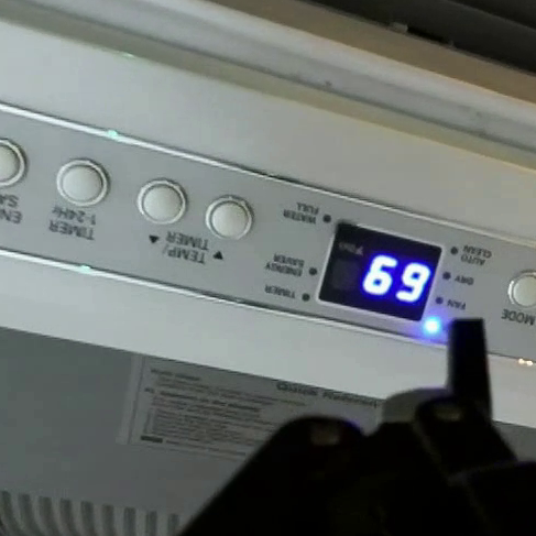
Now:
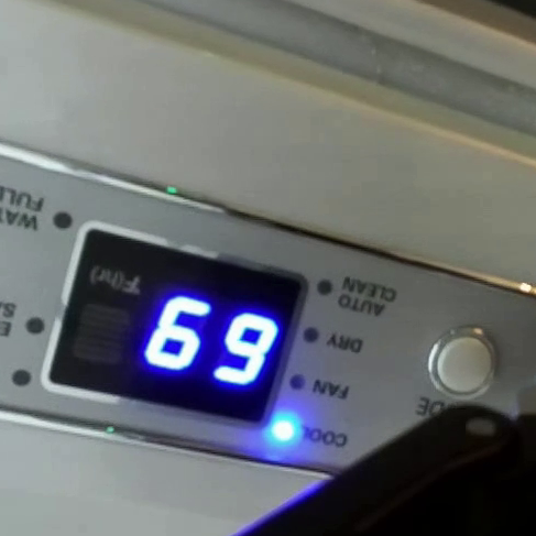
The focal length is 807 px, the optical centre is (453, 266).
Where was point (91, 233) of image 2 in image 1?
[339, 225]
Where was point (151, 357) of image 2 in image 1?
[366, 287]
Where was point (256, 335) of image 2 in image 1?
[418, 275]
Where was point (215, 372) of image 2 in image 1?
[397, 295]
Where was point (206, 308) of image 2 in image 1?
[394, 262]
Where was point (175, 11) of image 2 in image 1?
[376, 106]
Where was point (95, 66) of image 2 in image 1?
[344, 142]
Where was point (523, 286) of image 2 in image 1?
out of view
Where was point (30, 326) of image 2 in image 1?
[310, 271]
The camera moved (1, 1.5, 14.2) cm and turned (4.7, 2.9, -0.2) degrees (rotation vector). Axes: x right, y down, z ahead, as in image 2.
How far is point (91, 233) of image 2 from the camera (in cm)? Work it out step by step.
Match in image 1: (339, 225)
Lens distortion: small
Without the rotation = (339, 225) rotated by (-4.7, -2.9, 0.2) degrees = (297, 291)
Disparity in x = 297 - 91 = 206 px
Pixels from centre = 297 - 453 = -156 px
Depth = (focal length * move right - pixels from centre * move ahead) / disparity = (807 * 1 - (-156) * 14.2) / 206 = (807 - (-2215.2)) / 206 = 3022.2 / 206 = 14.7 cm
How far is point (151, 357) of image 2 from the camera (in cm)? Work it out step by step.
Match in image 1: (366, 287)
Lens distortion: small
Without the rotation = (366, 287) rotated by (-4.7, -2.9, 0.2) degrees = (324, 354)
Disparity in x = 324 - 151 = 173 px
Pixels from centre = 324 - 453 = -129 px
Depth = (focal length * move right - pixels from centre * move ahead) / disparity = (807 * 1 - (-129) * 14.2) / 173 = (807 - (-1831.8)) / 173 = 2638.8 / 173 = 15.3 cm
